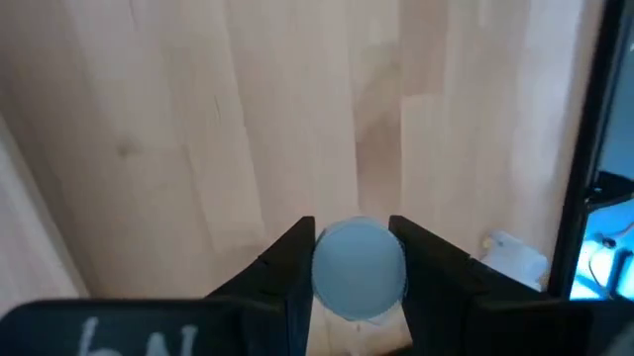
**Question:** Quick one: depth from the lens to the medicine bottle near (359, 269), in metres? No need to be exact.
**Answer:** 0.09 m

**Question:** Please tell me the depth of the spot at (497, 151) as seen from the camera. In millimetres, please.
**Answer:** 355 mm

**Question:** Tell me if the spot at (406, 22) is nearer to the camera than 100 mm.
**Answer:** no

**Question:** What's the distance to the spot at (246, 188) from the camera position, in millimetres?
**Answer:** 275 mm

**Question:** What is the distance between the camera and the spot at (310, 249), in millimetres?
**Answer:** 86 mm

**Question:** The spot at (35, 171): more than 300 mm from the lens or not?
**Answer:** no

